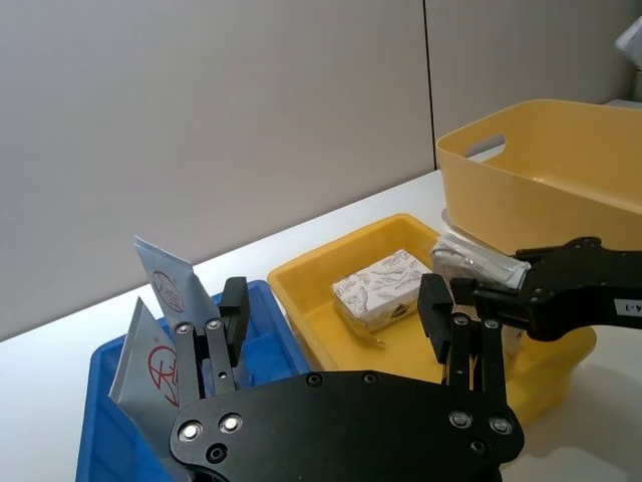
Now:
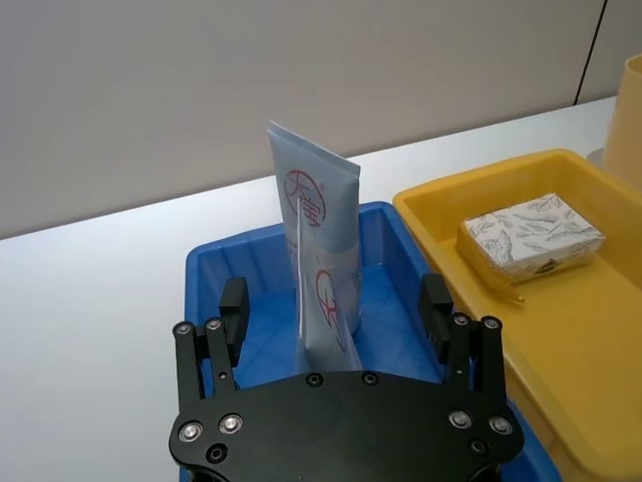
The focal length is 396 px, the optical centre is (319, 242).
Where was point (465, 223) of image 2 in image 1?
[333, 285]
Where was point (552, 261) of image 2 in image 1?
[401, 305]
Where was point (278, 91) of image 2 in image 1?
[174, 199]
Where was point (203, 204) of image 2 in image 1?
[119, 304]
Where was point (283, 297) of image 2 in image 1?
hidden
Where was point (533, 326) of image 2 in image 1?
[392, 363]
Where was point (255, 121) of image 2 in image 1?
[158, 225]
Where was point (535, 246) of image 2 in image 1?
[385, 295]
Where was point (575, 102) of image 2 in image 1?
[434, 168]
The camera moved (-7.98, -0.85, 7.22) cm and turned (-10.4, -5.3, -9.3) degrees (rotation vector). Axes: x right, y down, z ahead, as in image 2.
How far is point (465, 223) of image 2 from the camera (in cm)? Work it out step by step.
Match in image 1: (333, 285)
Lens distortion: small
Corrected for the turn = (333, 285) rotated by (10.4, 5.3, 9.3) degrees = (368, 218)
Parallax in x = 368 - 465 = -97 px
Pixels from centre = 368 - 319 = 49 px
Depth = (focal length × move right - pixels from centre × move ahead) / parallax = (396 × (-7.98) - 49 × 7.22) / (-97) = (-3160.08 - 353.78) / (-97) = -3513.86 / (-97) = 36.2 cm
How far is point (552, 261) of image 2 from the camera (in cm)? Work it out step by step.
Match in image 1: (401, 305)
Lens distortion: small
Corrected for the turn = (401, 305) rotated by (10.4, 5.3, 9.3) degrees = (433, 249)
Parallax in x = 433 - 552 = -119 px
Pixels from centre = 433 - 319 = 114 px
Depth = (focal length × move right - pixels from centre × move ahead) / parallax = (396 × (-7.98) - 114 × 7.22) / (-119) = (-3160.08 - 823.08) / (-119) = -3983.16 / (-119) = 33.5 cm
